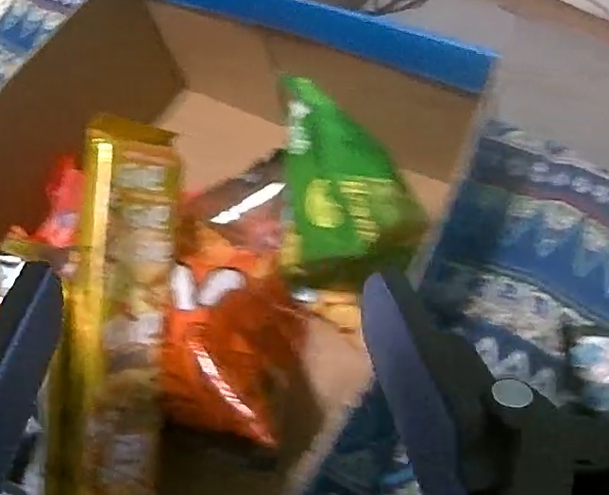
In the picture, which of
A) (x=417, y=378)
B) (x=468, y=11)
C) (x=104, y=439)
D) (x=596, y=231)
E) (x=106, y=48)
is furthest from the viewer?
(x=468, y=11)

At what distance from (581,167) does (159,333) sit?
238mm

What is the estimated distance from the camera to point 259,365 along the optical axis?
0.769ft

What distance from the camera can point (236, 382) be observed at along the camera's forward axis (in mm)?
221

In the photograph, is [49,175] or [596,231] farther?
[49,175]

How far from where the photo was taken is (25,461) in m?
0.205

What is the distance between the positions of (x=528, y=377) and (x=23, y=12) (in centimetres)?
48.7

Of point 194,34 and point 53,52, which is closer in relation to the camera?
point 53,52

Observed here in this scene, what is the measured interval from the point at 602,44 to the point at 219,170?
2.409ft

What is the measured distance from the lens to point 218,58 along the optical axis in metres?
0.332

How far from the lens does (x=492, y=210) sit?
1.013 feet

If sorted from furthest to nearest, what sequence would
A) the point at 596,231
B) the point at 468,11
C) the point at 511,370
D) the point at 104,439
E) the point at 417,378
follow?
the point at 468,11
the point at 596,231
the point at 511,370
the point at 104,439
the point at 417,378

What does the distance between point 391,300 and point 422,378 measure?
20 millimetres

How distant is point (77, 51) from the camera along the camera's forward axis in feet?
0.973

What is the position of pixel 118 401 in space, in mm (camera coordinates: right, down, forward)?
(-72, 65, 223)

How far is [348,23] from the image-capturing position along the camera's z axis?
0.818 feet

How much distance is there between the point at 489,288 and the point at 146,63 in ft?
0.810

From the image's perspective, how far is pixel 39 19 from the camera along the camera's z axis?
1.452 ft

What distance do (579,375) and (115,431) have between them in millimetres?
203

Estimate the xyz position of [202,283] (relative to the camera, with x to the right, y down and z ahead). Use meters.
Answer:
(-0.042, 0.016, 0.242)

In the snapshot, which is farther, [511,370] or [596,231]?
[596,231]

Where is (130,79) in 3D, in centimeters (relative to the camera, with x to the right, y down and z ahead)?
(-10.8, -10.4, 34.2)

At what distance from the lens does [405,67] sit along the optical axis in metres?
0.254
